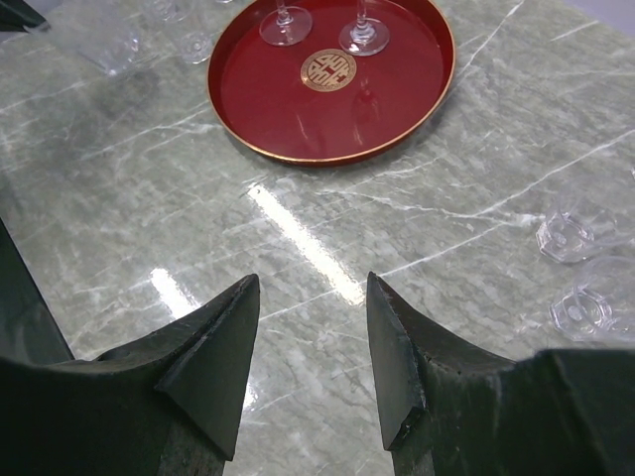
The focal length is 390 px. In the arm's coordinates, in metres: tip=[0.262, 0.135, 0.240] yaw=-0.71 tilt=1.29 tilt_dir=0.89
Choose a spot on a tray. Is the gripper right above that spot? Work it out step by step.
Tray: at (298, 119)
Spot straight below the gripper: (354, 356)
Error right in the image ≈ -0.059 m
Error up in the image ≈ 0.272 m
Image right, in the arm's axes = (cos(yaw), sin(yaw)) = (cos(-0.71), sin(-0.71)) = (0.758, -0.652)
Image up, in the arm's axes = (-sin(yaw), cos(yaw)) = (0.652, 0.758)
Move = error right × image right + error up × image up = -0.059 × (0.758, -0.652) + 0.272 × (0.652, 0.758) = (0.133, 0.245) m
Target = tip + move = (0.262, 0.135) + (0.133, 0.245) = (0.395, 0.380) m
Distance to move = √(0.133² + 0.245²) = 0.279 m
Lined up (within 0.02 m)? 0.279 ≥ 0.02, so no
